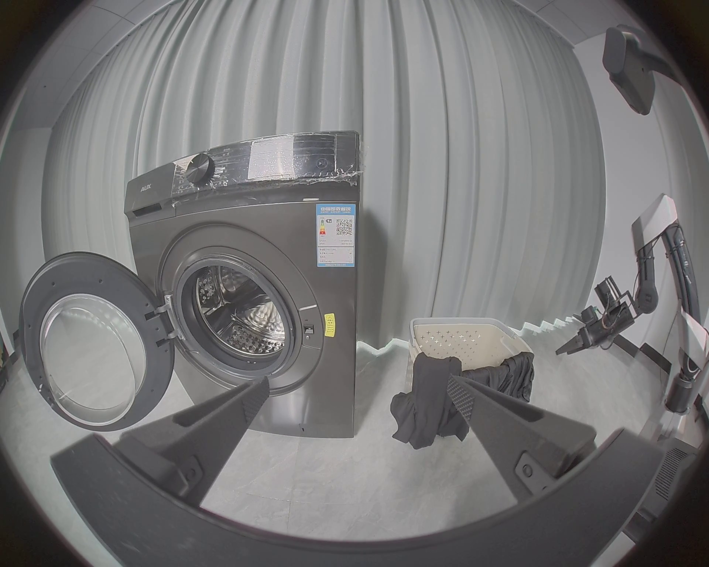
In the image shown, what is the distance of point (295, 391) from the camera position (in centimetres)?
45.4

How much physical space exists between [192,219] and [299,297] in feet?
0.91

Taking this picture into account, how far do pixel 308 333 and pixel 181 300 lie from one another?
336 mm

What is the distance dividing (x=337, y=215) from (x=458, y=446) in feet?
2.65

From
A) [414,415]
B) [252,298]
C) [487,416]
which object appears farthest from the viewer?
[252,298]

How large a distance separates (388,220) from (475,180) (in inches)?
19.29

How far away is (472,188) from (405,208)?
35.5 cm

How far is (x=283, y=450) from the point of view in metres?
0.49

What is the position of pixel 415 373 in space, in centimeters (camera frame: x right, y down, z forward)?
(16.4, 24.2, 47.3)

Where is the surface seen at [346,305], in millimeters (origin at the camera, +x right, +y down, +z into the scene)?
(-14, 42, 370)

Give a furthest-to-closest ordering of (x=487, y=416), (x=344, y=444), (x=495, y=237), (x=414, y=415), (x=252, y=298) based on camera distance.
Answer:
(x=495, y=237)
(x=252, y=298)
(x=344, y=444)
(x=414, y=415)
(x=487, y=416)

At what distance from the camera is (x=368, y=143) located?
2.474ft

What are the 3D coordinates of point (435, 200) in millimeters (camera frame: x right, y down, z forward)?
(376, -387, 807)

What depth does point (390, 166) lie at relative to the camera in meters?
0.74

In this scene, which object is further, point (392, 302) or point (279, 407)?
point (392, 302)

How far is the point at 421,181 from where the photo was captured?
811 millimetres

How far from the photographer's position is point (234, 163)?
0.27 m

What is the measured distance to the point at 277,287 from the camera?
1.207 ft

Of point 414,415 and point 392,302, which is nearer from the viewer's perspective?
point 414,415

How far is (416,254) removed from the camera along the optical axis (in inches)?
36.54

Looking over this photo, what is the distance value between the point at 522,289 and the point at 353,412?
4.256 feet

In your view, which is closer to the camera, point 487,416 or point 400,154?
point 487,416

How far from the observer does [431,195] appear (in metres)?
0.81
